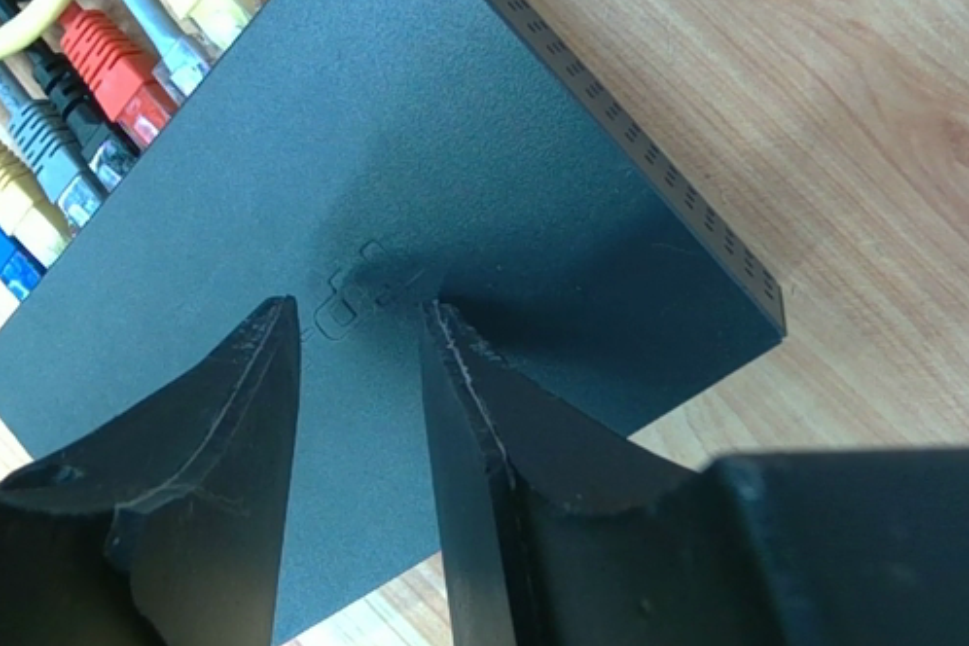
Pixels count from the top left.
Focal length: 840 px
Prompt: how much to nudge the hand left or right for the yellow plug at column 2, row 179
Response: left 8.5 centimeters

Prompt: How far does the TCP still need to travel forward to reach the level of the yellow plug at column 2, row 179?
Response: about 5.0 centimeters

